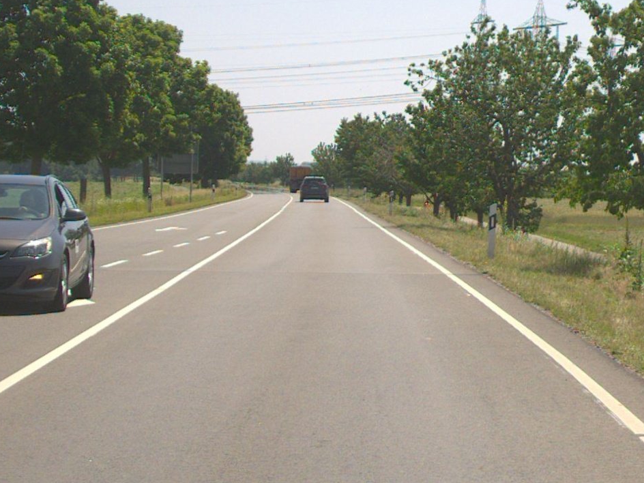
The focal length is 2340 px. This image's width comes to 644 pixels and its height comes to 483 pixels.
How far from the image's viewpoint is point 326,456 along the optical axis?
12779 millimetres

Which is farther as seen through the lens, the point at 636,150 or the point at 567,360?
the point at 636,150

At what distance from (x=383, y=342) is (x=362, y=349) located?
77cm

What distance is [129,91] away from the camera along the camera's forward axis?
260 ft

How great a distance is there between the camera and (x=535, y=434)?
13.7 meters

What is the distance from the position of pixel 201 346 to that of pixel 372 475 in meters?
8.62

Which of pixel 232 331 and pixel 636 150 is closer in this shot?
pixel 232 331

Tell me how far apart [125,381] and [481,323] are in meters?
7.60

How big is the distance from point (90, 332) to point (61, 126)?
5741cm

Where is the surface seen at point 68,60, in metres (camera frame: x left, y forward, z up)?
(8.33, 77.17, 5.92)

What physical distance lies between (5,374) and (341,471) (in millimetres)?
6093

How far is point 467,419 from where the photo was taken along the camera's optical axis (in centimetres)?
1469

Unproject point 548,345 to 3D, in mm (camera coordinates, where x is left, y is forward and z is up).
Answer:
(-2034, 20928, -924)

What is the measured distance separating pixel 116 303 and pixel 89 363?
8.89 metres

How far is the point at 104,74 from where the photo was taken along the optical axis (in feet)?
256

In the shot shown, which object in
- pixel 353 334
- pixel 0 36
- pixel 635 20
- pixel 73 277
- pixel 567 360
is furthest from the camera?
pixel 0 36

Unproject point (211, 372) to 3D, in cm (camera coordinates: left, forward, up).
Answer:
(84, 1785, -99)

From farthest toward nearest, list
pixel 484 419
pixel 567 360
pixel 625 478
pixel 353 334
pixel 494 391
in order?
1. pixel 353 334
2. pixel 567 360
3. pixel 494 391
4. pixel 484 419
5. pixel 625 478

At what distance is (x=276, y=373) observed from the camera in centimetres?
1794

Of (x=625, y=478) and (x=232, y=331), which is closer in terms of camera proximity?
(x=625, y=478)

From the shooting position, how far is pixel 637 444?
13.3 m

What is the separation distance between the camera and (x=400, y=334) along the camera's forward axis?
73.1ft

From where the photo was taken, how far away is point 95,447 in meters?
13.2
